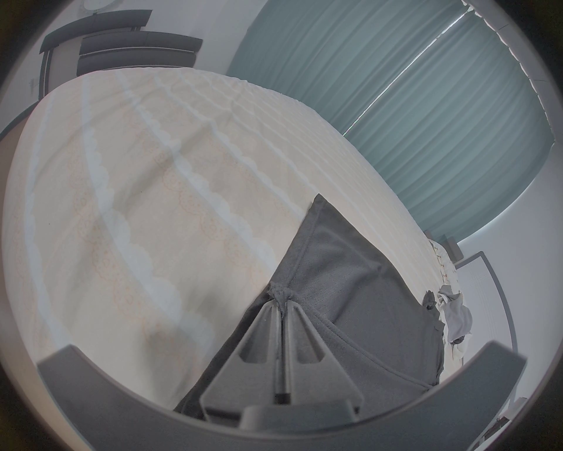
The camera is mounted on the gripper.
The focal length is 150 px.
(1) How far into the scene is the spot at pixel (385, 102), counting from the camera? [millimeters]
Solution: Approximately 887 millimeters
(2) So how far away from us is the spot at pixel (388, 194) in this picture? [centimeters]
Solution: Approximately 71.1 centimeters
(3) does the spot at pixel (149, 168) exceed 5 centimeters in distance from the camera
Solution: Yes
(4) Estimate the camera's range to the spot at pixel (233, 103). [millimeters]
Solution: Approximately 279 millimeters
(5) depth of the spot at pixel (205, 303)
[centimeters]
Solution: Approximately 8.6 centimeters
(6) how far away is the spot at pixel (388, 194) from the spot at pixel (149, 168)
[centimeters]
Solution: Approximately 93.6 centimeters
